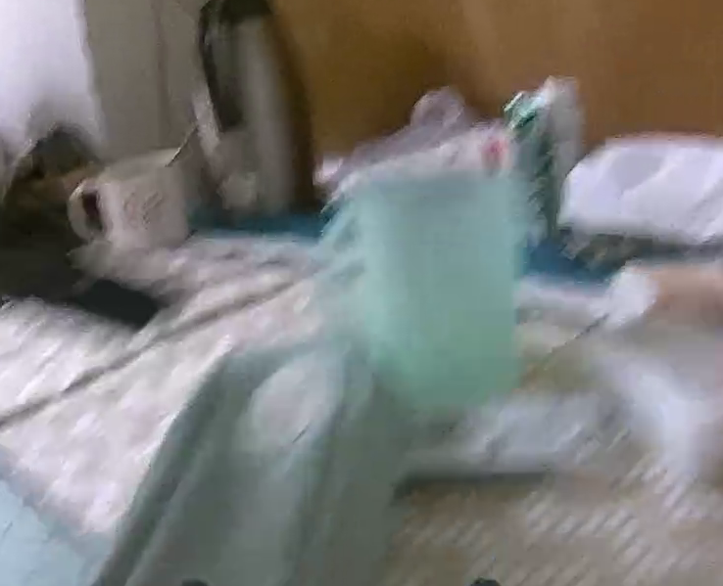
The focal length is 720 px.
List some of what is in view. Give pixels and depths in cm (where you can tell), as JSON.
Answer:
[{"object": "mint plastic cup", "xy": [438, 283], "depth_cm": 31.0}, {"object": "patterned bed cover", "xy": [698, 576], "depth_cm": 21.2}, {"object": "pale mint-green cloth", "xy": [247, 500]}]

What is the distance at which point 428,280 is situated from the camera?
31.0cm

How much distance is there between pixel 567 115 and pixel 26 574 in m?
0.490

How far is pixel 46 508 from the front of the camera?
0.302 metres

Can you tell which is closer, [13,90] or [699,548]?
[699,548]

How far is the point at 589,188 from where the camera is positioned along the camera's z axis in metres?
0.541

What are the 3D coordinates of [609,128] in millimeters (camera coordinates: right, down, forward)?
(223, -155, 625)

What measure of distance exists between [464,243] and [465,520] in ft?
0.372

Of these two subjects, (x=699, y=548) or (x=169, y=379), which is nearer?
(x=699, y=548)

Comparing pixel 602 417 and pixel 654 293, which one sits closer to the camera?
pixel 602 417

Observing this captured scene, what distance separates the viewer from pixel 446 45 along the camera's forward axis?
71.0 cm

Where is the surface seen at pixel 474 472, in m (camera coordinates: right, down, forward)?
(0.046, 0.072, 0.287)

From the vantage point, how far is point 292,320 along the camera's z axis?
0.466 metres

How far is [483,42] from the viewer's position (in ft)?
2.232

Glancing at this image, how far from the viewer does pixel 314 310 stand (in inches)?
18.71

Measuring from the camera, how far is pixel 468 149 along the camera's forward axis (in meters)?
0.637

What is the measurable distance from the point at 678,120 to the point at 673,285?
9.78 inches

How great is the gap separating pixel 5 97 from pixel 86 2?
28.6 centimetres
